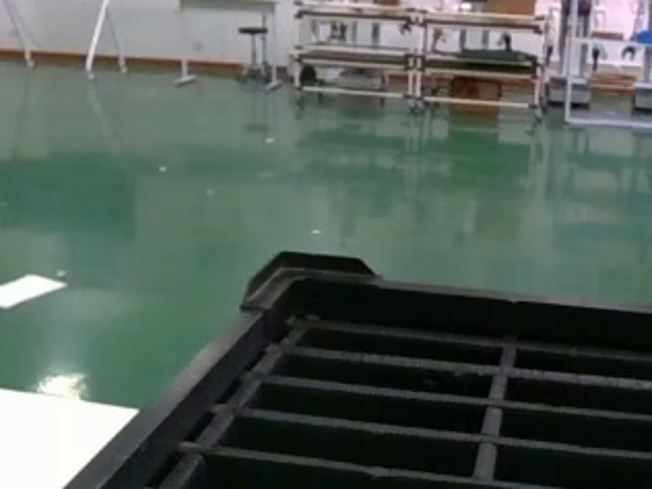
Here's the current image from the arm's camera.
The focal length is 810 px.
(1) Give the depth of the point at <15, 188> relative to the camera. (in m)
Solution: Around 3.98 m.
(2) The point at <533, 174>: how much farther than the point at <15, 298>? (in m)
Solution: Around 1.48 m.
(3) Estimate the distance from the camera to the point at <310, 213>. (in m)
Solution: Around 3.64 m.
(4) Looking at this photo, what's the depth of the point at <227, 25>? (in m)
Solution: Around 6.50 m.
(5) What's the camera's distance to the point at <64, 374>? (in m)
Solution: Around 2.32 m.
